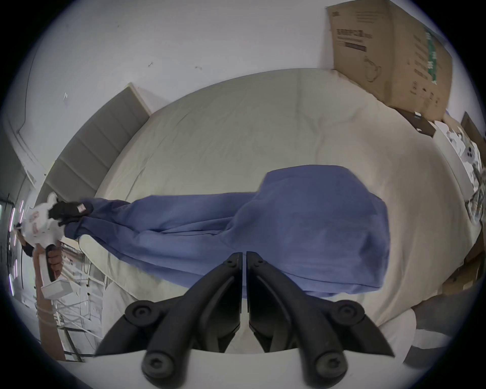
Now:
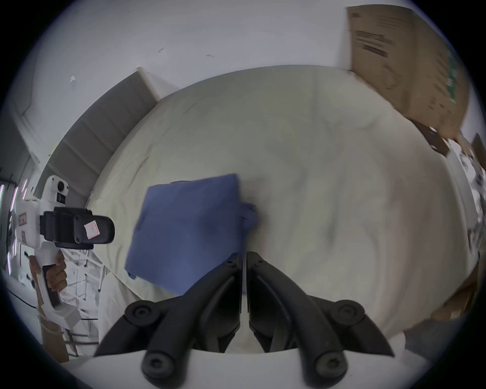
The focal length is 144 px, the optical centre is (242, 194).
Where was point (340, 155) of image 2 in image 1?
[325, 148]
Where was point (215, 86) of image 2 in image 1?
[204, 97]
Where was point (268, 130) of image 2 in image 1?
[255, 133]
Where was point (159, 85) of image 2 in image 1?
[150, 100]
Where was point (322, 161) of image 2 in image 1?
[308, 155]
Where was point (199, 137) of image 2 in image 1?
[191, 146]
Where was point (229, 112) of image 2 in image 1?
[218, 120]
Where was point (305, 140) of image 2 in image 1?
[290, 139]
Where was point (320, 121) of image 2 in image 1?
[304, 120]
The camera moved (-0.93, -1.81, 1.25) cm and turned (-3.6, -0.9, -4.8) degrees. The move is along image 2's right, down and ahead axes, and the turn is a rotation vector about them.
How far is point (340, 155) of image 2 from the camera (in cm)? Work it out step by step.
Same point in image 1: (325, 148)
Lens distortion: too large to triangulate
Estimated depth ≈ 22.9 cm
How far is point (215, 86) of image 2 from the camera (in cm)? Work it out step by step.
Same point in image 1: (204, 97)
Lens distortion: too large to triangulate
Estimated depth ≈ 60.1 cm
